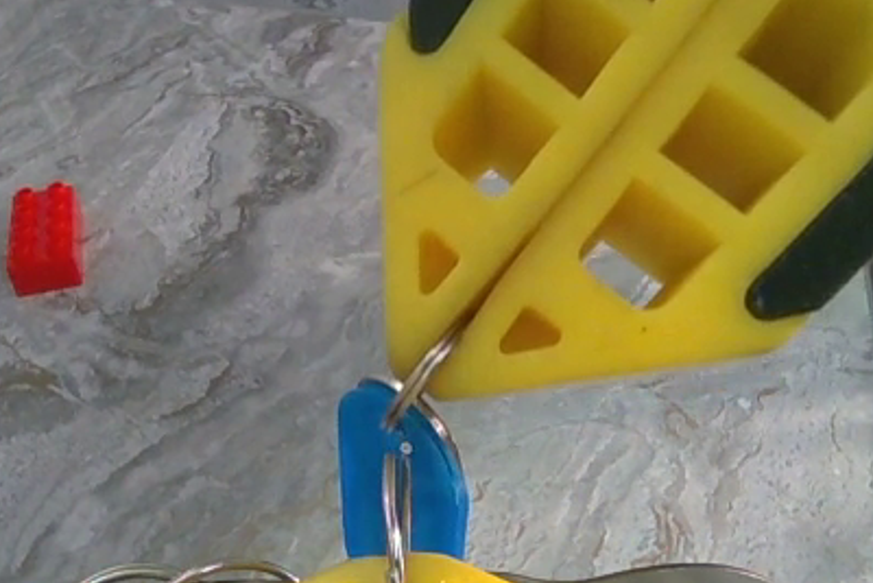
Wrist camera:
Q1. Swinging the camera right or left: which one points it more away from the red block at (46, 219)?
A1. right

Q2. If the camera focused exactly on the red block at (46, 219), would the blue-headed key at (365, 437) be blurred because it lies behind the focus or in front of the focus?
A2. in front of the focus

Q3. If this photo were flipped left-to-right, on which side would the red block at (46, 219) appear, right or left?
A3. right

